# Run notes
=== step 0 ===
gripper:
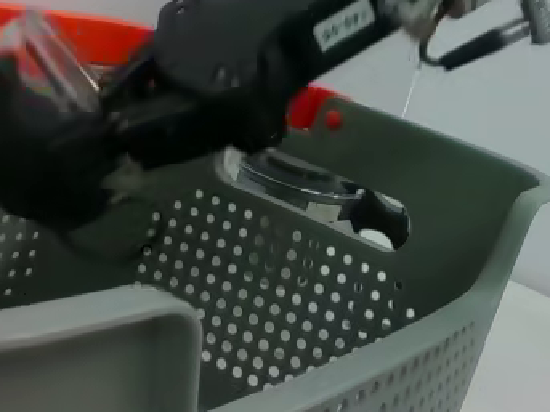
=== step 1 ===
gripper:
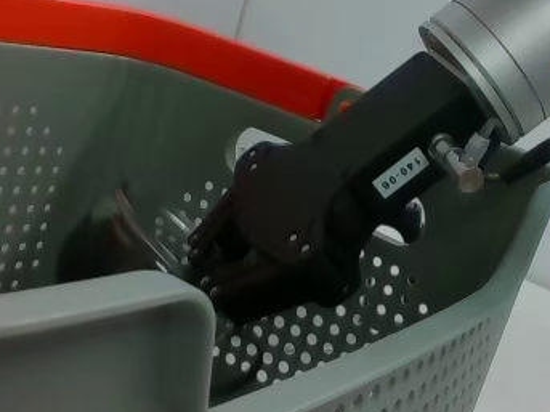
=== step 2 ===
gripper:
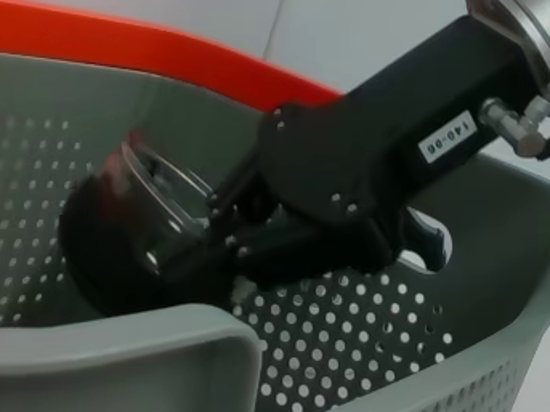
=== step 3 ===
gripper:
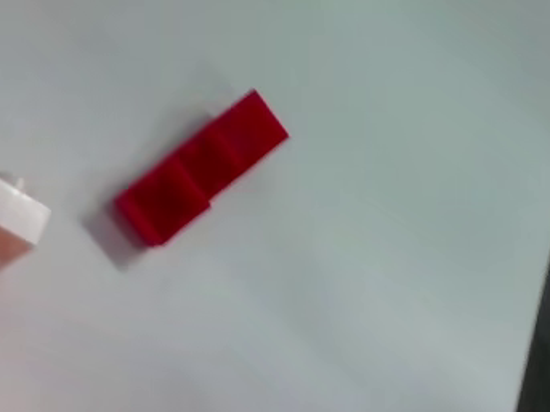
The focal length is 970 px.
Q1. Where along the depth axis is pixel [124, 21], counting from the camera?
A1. 24.8 centimetres.

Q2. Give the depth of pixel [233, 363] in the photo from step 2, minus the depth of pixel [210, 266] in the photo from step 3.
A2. -6.8 centimetres.

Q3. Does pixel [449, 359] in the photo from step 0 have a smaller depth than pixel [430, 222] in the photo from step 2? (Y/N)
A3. Y.

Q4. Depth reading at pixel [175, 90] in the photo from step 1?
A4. 50.7 centimetres.

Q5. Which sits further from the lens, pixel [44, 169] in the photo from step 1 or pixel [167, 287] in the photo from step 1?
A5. Pixel [44, 169] in the photo from step 1.

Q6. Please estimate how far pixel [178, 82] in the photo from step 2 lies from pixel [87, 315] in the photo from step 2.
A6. 13.4 centimetres.

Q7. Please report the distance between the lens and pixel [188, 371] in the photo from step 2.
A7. 16.7 centimetres.

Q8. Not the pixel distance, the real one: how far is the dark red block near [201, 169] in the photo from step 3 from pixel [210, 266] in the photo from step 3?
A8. 2.4 centimetres.

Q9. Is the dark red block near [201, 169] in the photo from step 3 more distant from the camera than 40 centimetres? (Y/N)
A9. N.

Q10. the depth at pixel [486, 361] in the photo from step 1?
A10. 39.2 centimetres.

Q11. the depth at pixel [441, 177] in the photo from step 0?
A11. 44.6 centimetres.

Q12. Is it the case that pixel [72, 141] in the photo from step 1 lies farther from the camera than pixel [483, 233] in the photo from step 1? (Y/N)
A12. Y.

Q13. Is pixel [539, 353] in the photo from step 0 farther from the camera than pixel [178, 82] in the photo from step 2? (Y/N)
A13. Y.

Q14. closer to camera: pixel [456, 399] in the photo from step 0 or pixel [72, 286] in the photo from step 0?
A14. Pixel [456, 399] in the photo from step 0.

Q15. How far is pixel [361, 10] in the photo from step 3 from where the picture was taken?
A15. 30.6 centimetres.

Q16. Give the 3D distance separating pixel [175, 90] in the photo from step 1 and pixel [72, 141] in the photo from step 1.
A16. 5.8 centimetres.

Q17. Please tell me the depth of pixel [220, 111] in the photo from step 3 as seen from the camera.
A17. 25.8 centimetres.

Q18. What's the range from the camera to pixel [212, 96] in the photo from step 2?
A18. 50.6 centimetres.

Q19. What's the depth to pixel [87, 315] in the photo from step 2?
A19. 53.1 centimetres.

